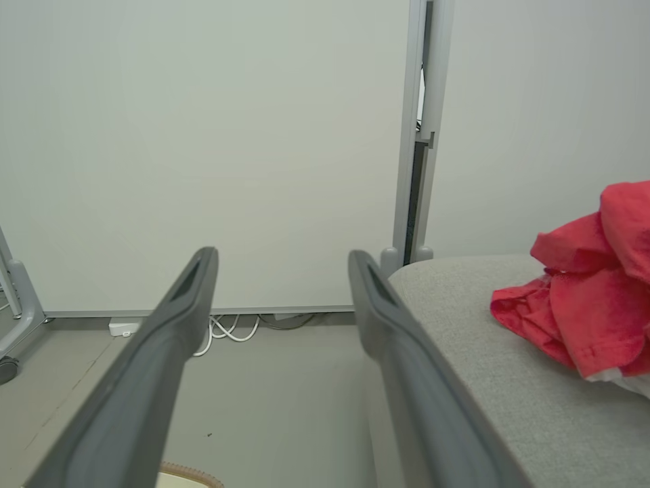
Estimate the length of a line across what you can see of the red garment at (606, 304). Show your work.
True size ≈ 13.2 cm
Opposite edges: (606, 188), (606, 369)
Size in the image = 369 - 188 = 181 px
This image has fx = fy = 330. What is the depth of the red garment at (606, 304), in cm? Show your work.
Depth = focal length · true size / size in the image = 330 · 13.2 / 181 = 24.1 cm
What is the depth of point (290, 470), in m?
0.563
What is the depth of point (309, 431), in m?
0.626
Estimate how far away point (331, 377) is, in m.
0.741
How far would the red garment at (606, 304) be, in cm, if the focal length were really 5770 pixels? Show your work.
Depth = focal length · true size / size in the image = 5770 · 13.2 / 181 = 420.8 cm
